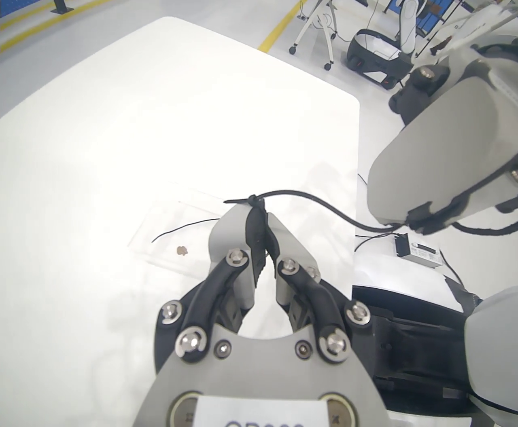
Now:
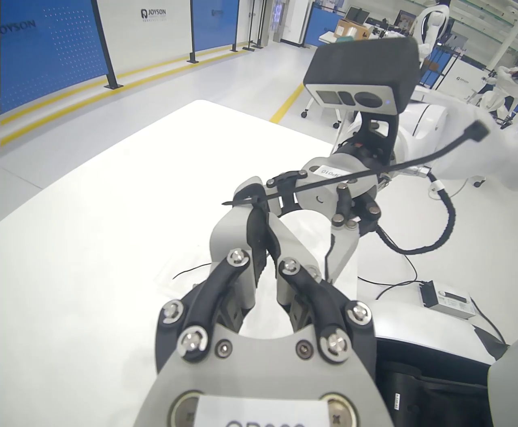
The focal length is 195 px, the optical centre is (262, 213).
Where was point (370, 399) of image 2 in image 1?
on the gripper
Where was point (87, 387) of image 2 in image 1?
[65, 367]
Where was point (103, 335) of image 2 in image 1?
[75, 309]
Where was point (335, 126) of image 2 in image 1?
[326, 67]
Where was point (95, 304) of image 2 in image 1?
[59, 275]
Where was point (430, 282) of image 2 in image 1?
[405, 234]
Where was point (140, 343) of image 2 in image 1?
[121, 315]
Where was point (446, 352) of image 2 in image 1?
[419, 299]
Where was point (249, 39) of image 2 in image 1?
out of view
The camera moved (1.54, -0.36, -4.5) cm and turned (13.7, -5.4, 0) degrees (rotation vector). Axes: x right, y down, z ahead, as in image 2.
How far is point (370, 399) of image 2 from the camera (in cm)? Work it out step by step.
Match in image 1: it moves with the camera, so can't triangulate
Depth by eye ≈ 4.8 cm
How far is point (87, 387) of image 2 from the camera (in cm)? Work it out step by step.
Match in image 1: (65, 367)
Lens distortion: too large to triangulate
Depth by eye ≈ 18.9 cm
